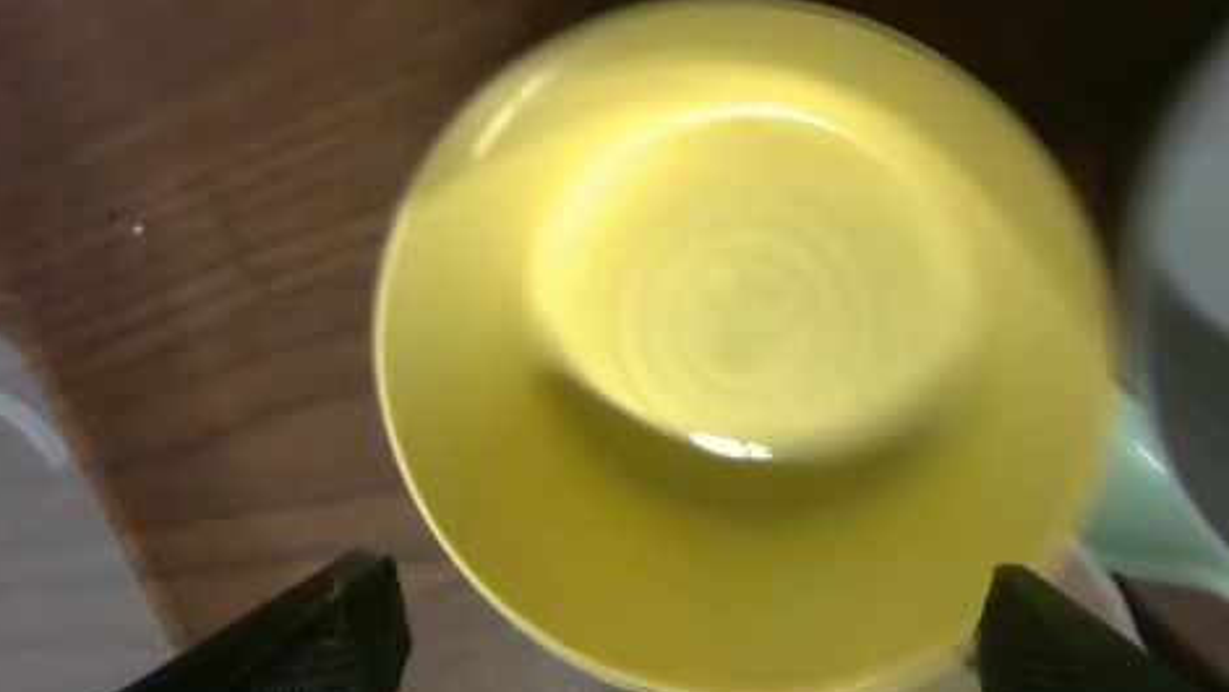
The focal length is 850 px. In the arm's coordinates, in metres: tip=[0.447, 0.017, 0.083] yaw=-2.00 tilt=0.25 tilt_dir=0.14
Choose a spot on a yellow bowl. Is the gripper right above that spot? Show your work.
Yellow bowl: at (744, 338)
Going straight down, the gripper lands at: (740, 393)
Error right in the picture ≈ 0.001 m
Error up in the picture ≈ 0.012 m
Picture right, in the arm's axes = (cos(yaw), sin(yaw)) = (cos(-2.00), sin(-2.00)) = (-0.416, -0.909)
Picture up, in the arm's axes = (-sin(yaw), cos(yaw)) = (0.909, -0.416)
Move = error right × picture right + error up × picture up = 0.001 × (-0.416, -0.909) + 0.012 × (0.909, -0.416) = (0.010, -0.006) m
New position = tip + move = (0.447, 0.017) + (0.010, -0.006) = (0.457, 0.011) m
Length of the move = √(0.010² + (-0.006)²) = 0.012 m
Lined up (within 0.02 m)? 0.012 < 0.02, so yes
